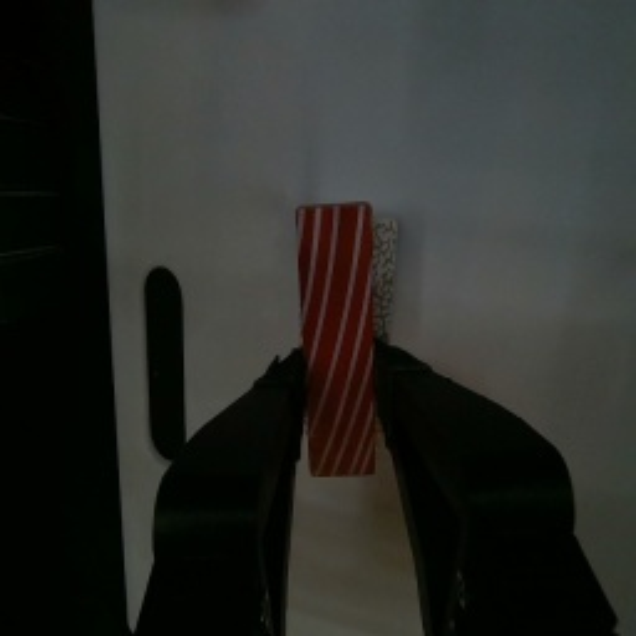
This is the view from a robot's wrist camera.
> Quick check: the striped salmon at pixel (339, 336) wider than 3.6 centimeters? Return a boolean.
False
